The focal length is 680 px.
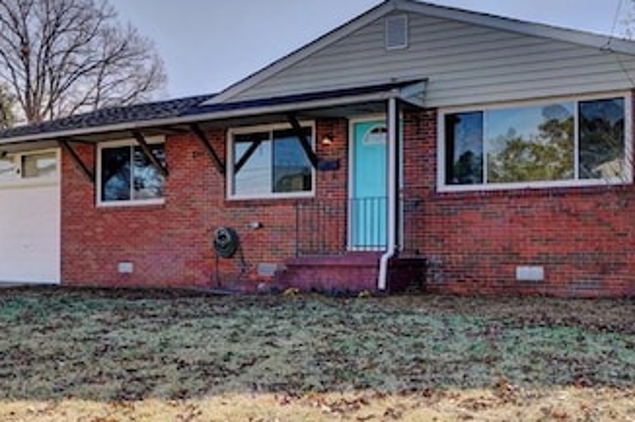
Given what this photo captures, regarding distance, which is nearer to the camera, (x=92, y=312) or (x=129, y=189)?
(x=92, y=312)

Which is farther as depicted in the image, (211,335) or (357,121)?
(357,121)

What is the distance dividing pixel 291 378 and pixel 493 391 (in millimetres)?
1377

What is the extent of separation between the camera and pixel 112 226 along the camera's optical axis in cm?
1253

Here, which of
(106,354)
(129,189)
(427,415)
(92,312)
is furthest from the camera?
(129,189)

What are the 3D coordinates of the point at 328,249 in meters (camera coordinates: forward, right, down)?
(10.32, 0.16, 0.60)

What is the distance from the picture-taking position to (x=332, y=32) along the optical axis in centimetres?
1091

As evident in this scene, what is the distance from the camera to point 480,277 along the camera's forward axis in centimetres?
949

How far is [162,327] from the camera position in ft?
22.3

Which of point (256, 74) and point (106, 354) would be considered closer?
point (106, 354)

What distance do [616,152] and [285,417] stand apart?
6.77 metres

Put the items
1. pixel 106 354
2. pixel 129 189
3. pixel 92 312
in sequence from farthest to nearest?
pixel 129 189 > pixel 92 312 > pixel 106 354

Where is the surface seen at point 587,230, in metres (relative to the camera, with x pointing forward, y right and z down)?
(8.85, 3.54, 0.26)

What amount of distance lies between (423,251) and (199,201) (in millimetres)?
3983

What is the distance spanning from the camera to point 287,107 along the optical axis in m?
9.76

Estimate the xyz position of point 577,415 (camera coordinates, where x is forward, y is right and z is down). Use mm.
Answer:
(3801, 1481, 1166)

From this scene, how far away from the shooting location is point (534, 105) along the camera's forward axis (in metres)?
9.36

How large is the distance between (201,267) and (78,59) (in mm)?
26497

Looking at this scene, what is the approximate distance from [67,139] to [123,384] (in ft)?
29.4

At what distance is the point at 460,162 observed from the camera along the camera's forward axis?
986cm

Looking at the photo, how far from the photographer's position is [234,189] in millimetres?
11315

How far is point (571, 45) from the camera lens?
8939 millimetres

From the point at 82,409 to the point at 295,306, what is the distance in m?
4.42
